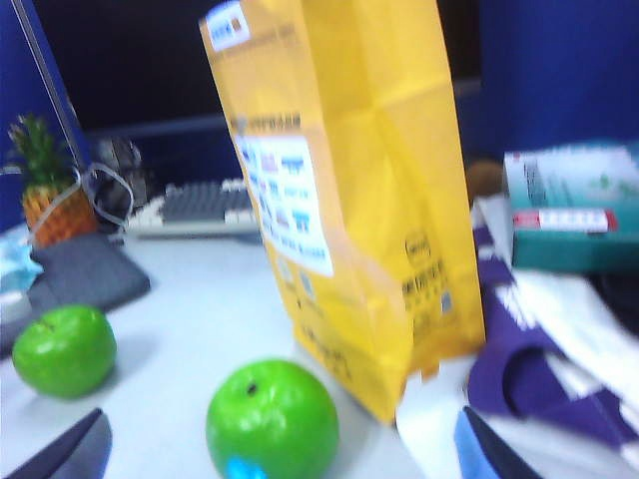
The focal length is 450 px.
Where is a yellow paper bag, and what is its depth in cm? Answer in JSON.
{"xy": [349, 191], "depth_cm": 25.6}
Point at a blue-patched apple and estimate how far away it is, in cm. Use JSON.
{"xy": [272, 420], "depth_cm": 25.7}
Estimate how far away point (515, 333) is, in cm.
30.5
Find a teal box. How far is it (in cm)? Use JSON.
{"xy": [574, 205], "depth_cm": 36.0}
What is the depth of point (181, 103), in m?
0.663
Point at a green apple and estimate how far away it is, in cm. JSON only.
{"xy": [63, 349], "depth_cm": 38.1}
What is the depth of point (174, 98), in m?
0.662
